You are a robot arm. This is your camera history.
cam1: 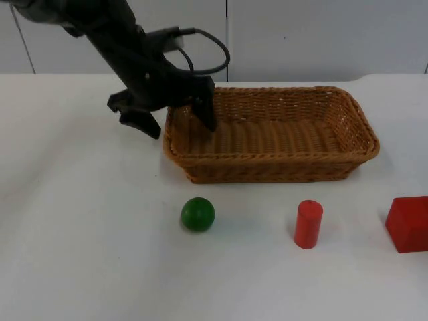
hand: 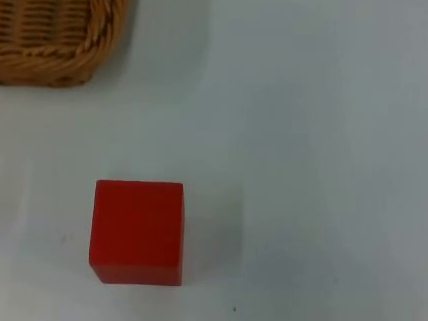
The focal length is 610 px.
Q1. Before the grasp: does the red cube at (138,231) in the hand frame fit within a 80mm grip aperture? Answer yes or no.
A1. yes

